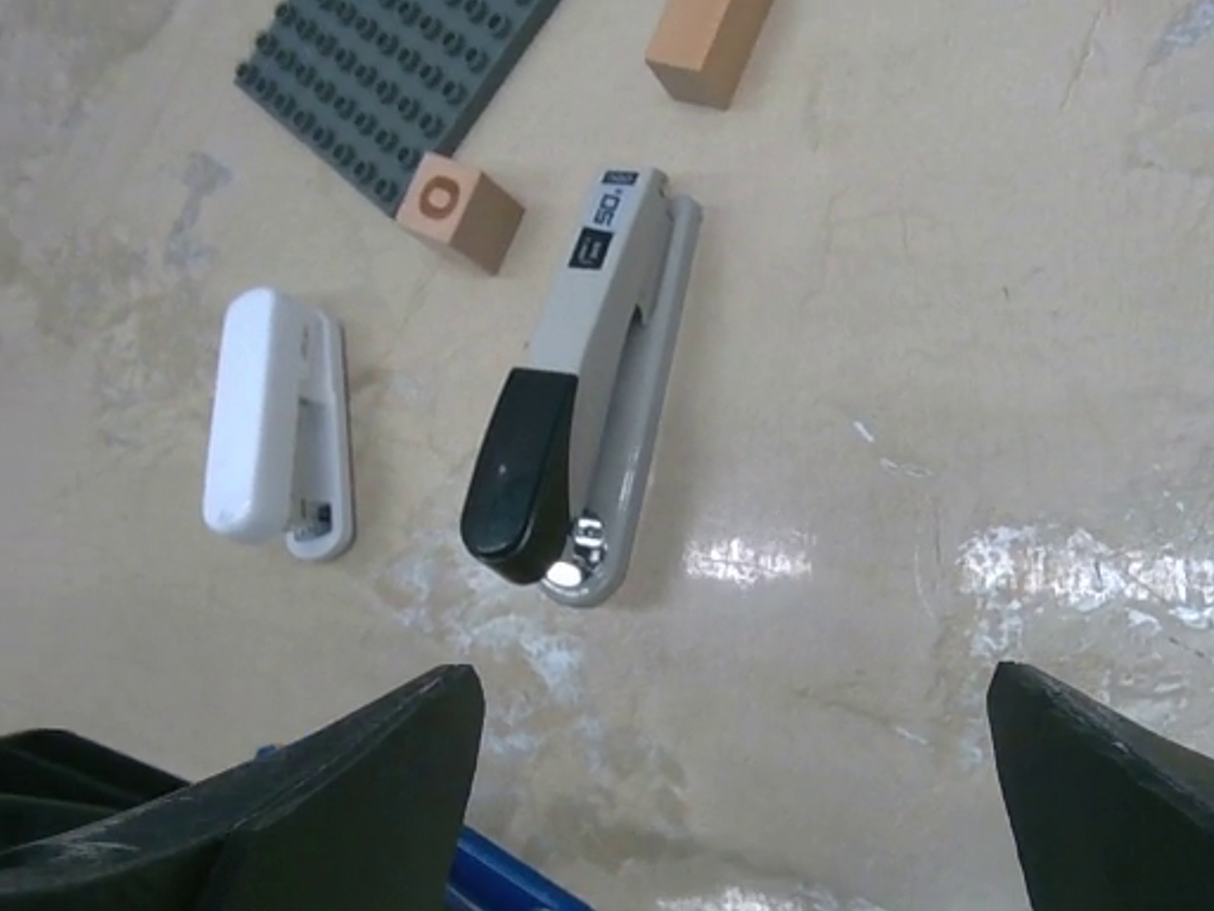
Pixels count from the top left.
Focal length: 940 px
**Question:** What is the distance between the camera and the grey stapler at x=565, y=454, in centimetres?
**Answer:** 29.3 cm

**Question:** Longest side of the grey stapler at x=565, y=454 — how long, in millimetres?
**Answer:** 142 mm

